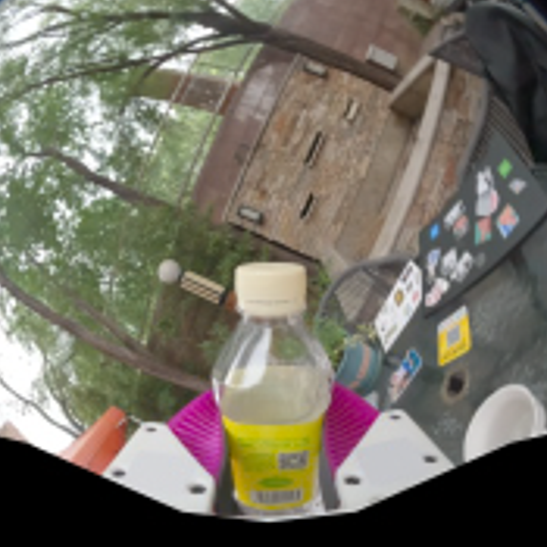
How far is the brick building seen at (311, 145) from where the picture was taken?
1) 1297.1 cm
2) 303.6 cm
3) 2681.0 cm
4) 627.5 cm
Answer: 2
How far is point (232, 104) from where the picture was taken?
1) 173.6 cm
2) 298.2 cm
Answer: 2
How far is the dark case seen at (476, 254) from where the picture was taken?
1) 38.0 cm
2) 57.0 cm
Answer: 1
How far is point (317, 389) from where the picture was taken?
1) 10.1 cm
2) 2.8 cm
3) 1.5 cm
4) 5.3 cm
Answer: 1
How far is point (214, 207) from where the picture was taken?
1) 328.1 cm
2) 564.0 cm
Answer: 1
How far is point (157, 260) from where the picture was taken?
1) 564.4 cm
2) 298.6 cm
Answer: 2
